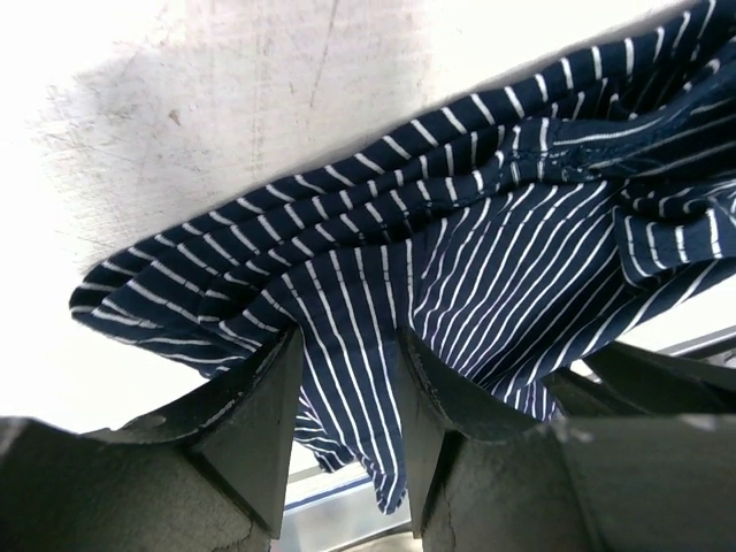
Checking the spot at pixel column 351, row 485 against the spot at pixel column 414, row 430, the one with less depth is the spot at pixel column 414, row 430.
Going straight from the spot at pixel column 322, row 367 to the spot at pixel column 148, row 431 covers 9 cm.
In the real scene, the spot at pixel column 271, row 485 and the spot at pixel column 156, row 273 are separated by 5 cm, point to point.
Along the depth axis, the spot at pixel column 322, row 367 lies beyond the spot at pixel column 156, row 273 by 5 cm.
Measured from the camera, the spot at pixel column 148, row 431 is 6 cm away.
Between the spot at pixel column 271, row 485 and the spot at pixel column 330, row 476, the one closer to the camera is the spot at pixel column 271, row 485.
